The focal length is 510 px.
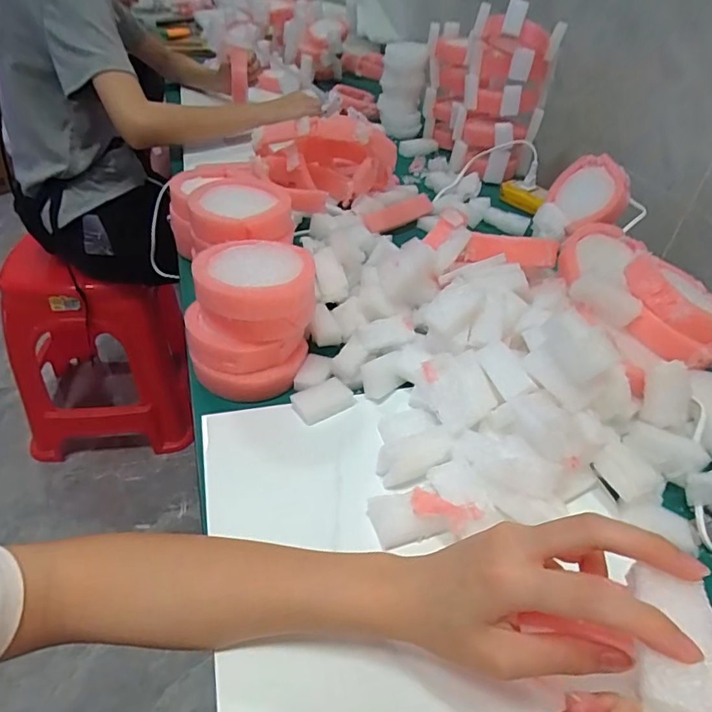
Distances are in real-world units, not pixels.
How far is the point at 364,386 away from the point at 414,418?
0.068 metres

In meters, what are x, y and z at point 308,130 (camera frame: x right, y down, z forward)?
(-0.062, -0.295, 0.671)

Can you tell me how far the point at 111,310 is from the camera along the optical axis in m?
1.083

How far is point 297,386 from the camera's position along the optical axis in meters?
0.454

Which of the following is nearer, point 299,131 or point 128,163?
point 299,131

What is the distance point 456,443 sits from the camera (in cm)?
39.3

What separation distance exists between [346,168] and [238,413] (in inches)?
19.58

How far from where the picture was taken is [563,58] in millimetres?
985

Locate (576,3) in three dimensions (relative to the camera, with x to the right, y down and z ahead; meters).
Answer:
(0.396, -0.634, 0.922)

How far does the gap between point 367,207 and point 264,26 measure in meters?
0.993

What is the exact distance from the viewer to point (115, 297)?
3.495 ft

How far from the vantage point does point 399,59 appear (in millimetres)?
958

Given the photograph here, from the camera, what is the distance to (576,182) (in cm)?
68.3

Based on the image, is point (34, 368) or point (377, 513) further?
point (34, 368)

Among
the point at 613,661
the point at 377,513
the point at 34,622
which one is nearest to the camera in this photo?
the point at 613,661

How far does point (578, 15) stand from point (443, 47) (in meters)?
0.268

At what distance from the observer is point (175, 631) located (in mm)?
278

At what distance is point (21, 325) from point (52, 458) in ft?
1.205

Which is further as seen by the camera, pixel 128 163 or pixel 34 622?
pixel 128 163

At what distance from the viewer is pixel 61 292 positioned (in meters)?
1.018

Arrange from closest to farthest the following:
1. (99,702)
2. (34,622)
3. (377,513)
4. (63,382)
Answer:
(34,622) < (377,513) < (99,702) < (63,382)

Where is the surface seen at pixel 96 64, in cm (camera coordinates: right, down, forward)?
(-38.1, -42.9, 75.4)

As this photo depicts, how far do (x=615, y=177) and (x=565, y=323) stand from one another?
37.8 cm
